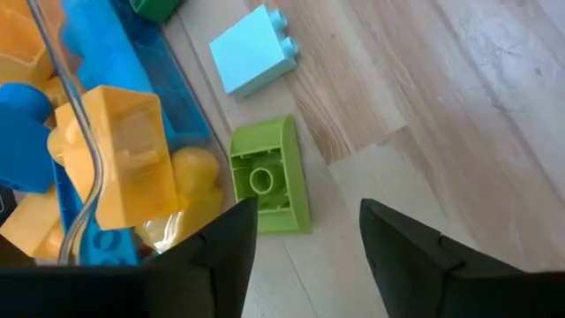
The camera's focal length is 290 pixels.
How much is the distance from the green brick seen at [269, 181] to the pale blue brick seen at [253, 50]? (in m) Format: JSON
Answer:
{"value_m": 0.069}
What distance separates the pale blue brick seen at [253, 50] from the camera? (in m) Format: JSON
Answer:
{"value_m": 0.150}
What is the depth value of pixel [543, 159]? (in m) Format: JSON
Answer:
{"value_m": 0.113}
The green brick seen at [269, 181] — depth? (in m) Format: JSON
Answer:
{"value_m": 0.145}
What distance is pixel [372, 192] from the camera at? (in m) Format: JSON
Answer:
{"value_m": 0.142}
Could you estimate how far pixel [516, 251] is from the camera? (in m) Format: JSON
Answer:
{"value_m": 0.118}
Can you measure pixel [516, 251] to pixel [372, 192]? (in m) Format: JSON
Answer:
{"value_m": 0.062}
